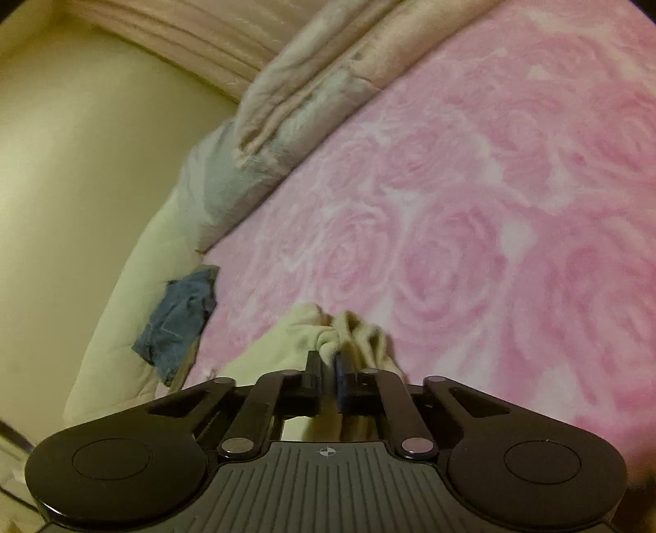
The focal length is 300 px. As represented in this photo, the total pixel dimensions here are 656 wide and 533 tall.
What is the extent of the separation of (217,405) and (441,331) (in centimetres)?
11.8

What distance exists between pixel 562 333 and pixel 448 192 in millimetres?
128

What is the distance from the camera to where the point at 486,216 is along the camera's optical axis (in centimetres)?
15.5

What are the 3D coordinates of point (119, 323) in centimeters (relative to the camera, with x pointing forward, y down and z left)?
(78.1, 11.8, 59.5)

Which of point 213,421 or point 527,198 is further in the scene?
point 527,198

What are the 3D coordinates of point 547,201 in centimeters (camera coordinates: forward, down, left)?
(12.2, -4.4, -12.1)

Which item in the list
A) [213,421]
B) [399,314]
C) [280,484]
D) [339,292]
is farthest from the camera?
[339,292]

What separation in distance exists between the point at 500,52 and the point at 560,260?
24.3cm

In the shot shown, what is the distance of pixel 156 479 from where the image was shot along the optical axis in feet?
0.143

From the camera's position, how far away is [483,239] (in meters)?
0.150

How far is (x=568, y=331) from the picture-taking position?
3.65 inches

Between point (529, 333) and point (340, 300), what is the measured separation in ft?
0.496

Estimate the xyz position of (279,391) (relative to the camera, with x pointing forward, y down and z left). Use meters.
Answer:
(0.083, 0.031, 0.010)

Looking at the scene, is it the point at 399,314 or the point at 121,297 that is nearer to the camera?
the point at 399,314

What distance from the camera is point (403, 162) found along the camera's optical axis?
255 mm

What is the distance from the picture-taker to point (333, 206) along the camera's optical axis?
331 mm

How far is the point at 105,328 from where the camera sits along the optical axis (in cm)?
76.9

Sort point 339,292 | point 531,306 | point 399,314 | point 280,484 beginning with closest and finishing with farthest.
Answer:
point 280,484 → point 531,306 → point 399,314 → point 339,292

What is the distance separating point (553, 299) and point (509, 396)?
46 millimetres

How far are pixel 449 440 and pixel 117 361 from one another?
93.6 centimetres

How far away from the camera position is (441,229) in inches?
7.15

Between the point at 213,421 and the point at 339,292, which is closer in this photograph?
the point at 213,421

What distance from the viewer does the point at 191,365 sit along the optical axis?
541mm
